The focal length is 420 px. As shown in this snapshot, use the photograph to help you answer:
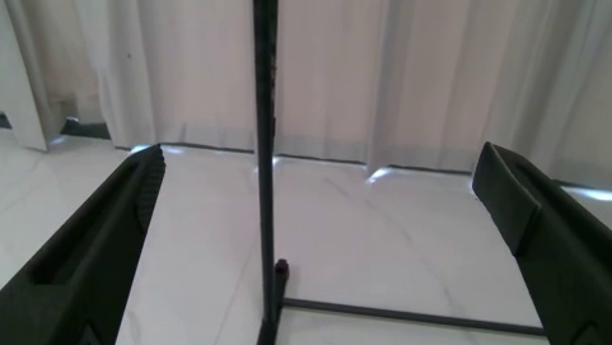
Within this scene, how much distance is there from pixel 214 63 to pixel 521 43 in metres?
0.97

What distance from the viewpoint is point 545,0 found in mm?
1176

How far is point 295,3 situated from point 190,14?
0.36m

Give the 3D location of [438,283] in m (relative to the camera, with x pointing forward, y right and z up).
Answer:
(1.068, 0.337, -0.283)

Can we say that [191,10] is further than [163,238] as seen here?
Yes

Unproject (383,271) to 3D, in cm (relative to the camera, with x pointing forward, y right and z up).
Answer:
(109.4, 20.3, -26.1)

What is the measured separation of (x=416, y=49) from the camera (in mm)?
1321

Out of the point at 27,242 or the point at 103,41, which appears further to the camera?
the point at 103,41

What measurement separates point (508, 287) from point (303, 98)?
85.3 centimetres

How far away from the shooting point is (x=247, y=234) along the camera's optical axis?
1189 mm

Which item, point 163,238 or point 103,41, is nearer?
point 163,238

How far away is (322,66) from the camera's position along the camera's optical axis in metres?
1.39

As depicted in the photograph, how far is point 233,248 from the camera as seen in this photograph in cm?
113.8

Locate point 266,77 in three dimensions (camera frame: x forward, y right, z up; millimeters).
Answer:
(573, -55, 133)

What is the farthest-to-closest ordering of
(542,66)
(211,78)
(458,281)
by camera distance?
(211,78)
(542,66)
(458,281)

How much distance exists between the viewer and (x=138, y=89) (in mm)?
1471

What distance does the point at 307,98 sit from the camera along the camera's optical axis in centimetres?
145.4

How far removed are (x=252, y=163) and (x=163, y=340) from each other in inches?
29.88

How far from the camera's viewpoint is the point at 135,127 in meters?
1.54

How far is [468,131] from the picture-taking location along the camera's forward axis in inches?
57.03

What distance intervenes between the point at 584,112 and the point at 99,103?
5.409 ft

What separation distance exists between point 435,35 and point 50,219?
129.5cm

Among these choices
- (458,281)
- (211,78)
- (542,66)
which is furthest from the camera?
(211,78)
